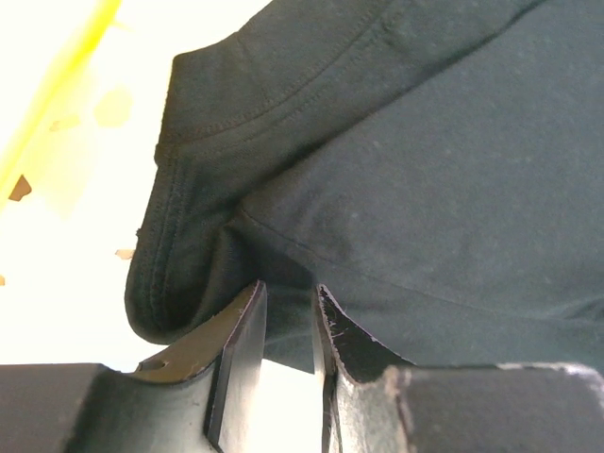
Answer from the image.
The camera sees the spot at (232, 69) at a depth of 4.5 inches.
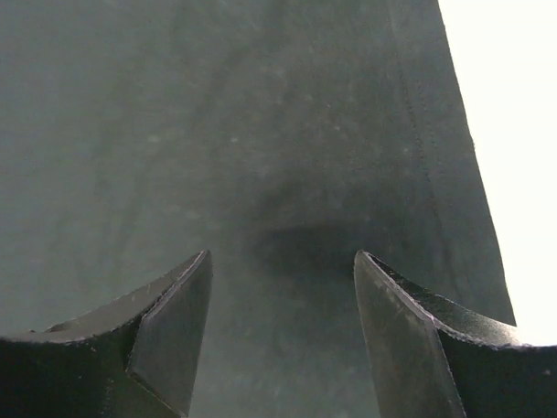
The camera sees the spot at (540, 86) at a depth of 5.0 inches.
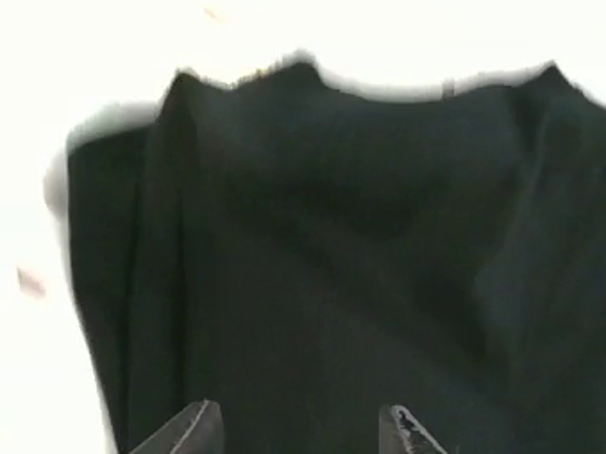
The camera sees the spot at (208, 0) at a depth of 9.6 inches.
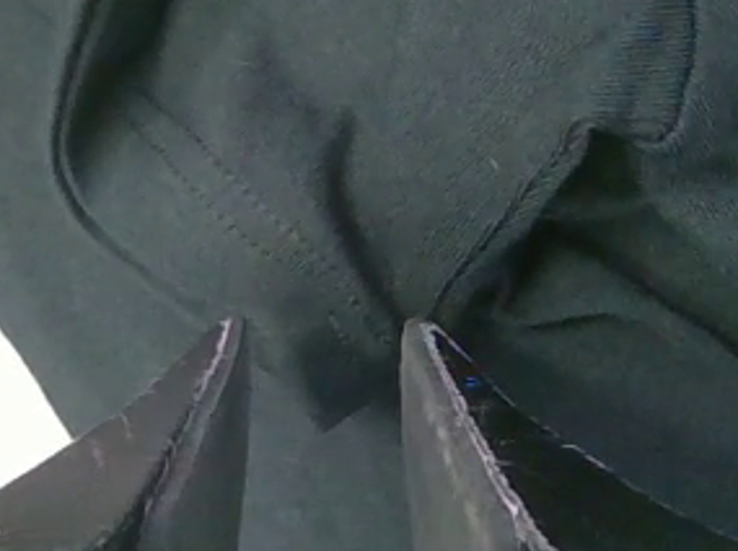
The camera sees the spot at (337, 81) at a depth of 6.0 inches.
